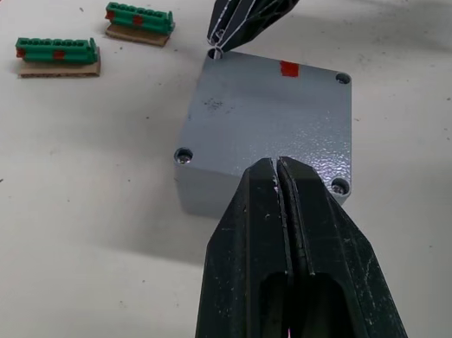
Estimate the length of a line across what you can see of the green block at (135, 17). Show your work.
Physical span: about 4.9 cm
Opposite edges: (107, 13), (174, 24)
Span in pixels = sqrt((174 - 107)^2 + (24 - 13)^2) = 68 px
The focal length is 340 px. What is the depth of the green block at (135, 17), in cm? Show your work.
Distance from the camera = focal length * physical span / span in pixels = 340 * 4.9 / 68 = 24.5 cm
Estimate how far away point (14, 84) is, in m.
0.22
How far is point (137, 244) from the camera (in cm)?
17.4
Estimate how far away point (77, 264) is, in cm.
16.7
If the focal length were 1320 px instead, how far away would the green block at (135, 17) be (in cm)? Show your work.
Distance from the camera = focal length * physical span / span in pixels = 1320 * 4.9 / 68 = 95.1 cm
